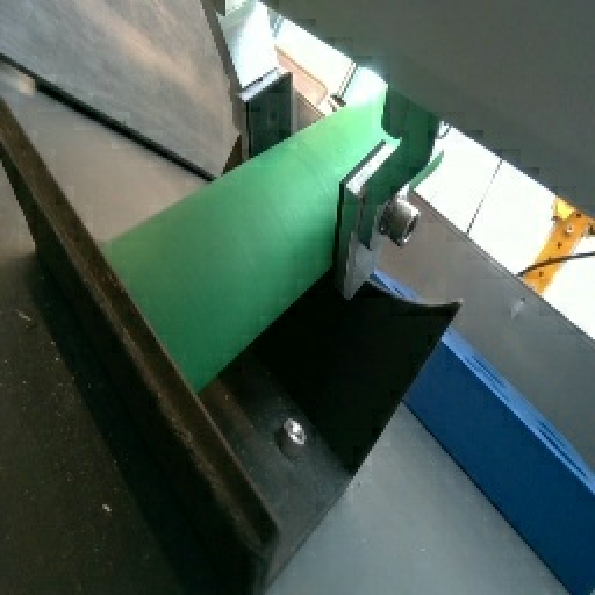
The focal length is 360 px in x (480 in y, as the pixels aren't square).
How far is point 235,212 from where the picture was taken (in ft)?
0.356

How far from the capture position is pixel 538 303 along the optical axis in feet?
1.638

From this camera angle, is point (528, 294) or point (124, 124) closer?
point (124, 124)

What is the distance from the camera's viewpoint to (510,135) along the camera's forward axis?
0.209ft

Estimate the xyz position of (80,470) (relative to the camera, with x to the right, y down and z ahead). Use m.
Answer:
(-0.050, 0.031, 0.085)

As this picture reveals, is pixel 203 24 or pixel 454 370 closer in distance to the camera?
pixel 454 370

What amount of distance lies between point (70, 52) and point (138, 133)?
6.6 centimetres

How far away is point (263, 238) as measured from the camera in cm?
10.9

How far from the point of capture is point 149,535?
3.33 inches

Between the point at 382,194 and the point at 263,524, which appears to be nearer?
the point at 263,524

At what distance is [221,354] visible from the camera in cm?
10.6

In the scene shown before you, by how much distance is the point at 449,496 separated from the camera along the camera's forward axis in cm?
22.5

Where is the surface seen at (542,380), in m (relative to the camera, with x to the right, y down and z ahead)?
(0.336, 0.083, 0.480)

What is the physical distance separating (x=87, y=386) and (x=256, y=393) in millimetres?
64

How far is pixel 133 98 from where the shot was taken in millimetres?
326

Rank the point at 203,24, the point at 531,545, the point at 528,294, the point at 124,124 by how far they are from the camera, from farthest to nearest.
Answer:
the point at 528,294 > the point at 203,24 > the point at 124,124 > the point at 531,545

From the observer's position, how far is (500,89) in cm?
6.1

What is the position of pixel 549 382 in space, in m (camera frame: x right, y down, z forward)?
(0.343, 0.085, 0.476)

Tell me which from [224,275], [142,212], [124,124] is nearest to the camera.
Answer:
[224,275]

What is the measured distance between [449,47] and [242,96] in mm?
79

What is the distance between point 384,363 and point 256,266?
2.64 inches

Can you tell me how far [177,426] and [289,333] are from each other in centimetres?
10.1

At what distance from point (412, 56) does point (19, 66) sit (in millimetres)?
283
